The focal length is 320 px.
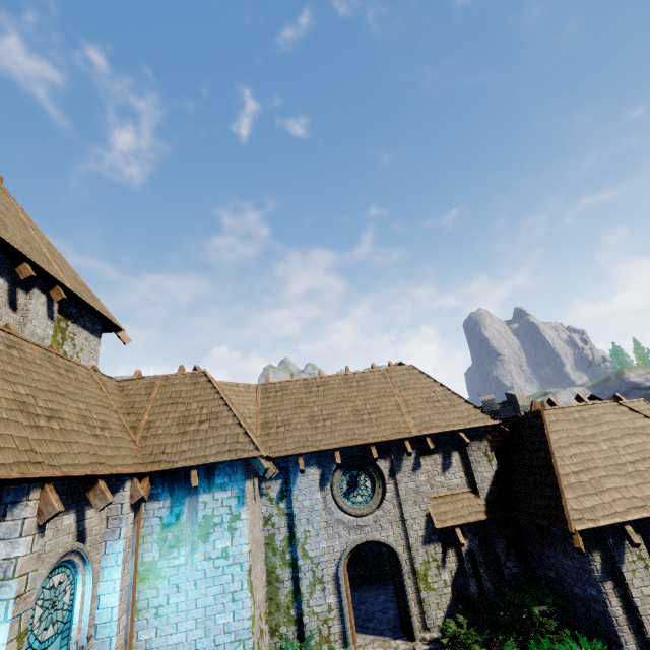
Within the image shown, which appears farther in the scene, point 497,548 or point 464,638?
point 497,548

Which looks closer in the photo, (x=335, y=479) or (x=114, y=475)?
(x=114, y=475)

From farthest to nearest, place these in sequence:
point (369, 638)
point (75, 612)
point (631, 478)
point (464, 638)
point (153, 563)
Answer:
point (369, 638), point (631, 478), point (464, 638), point (153, 563), point (75, 612)

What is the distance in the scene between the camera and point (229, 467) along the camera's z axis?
9117 millimetres

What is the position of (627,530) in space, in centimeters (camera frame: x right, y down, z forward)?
(810, 551, 871)

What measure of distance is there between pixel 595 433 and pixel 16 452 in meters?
15.4

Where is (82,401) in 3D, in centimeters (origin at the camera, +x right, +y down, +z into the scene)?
(-601, 190, 806)

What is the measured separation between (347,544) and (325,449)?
315cm

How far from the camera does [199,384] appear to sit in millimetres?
11164

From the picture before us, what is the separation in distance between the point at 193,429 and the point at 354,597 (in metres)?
10.9

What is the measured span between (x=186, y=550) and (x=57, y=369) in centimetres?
559

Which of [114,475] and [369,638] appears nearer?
[114,475]

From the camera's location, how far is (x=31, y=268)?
960cm

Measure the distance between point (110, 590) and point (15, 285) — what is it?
8.37 m

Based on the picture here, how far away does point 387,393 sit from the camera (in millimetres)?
13969

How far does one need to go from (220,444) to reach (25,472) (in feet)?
15.7

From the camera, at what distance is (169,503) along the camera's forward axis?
8.68 m

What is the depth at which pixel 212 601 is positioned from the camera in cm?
793

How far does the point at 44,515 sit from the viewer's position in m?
5.02

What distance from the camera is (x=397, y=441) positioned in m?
12.4

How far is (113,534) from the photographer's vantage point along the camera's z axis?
732 centimetres

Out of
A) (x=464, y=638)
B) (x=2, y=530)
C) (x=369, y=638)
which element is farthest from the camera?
(x=369, y=638)

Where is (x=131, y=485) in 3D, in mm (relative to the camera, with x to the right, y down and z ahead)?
(-4663, 3879, 7832)
